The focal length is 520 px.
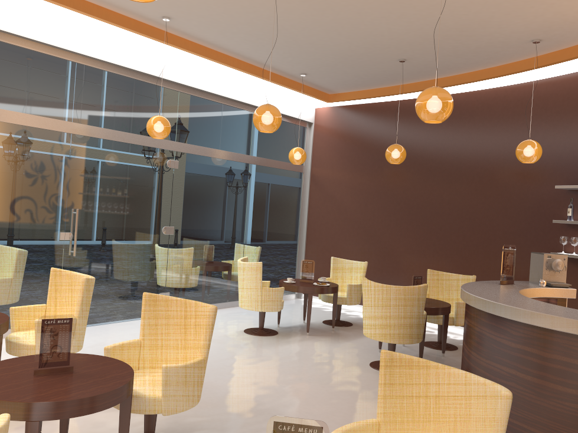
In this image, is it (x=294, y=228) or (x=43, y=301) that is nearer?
(x=43, y=301)

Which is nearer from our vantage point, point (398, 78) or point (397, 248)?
point (398, 78)

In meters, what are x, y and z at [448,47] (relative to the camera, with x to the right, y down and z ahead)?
(2.09, -2.22, 6.86)

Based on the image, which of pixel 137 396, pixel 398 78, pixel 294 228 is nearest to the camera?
pixel 137 396

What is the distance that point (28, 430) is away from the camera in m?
2.56

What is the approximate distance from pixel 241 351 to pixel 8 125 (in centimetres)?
377

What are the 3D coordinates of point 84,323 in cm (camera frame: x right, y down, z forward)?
(-179, 94, 460)

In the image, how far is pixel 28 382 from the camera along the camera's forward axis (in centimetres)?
283

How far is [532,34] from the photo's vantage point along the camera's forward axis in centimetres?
620

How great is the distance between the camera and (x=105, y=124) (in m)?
6.95

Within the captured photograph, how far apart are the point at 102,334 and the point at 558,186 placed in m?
6.11

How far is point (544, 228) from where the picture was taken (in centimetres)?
717

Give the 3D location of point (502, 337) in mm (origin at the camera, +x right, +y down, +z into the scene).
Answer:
(1667, 946, 4093)

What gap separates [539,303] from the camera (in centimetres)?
421

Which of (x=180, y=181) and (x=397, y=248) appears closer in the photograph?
(x=180, y=181)

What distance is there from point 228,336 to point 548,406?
13.7 feet

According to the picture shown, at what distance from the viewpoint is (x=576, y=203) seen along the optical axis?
6775 mm

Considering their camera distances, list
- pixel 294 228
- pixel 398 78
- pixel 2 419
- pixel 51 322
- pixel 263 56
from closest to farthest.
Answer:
pixel 2 419 < pixel 51 322 < pixel 263 56 < pixel 398 78 < pixel 294 228

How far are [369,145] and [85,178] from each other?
5.03 metres

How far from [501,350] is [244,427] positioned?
6.85 feet

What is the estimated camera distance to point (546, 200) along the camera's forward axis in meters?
7.17

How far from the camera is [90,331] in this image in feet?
22.0

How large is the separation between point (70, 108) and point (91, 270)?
211 centimetres
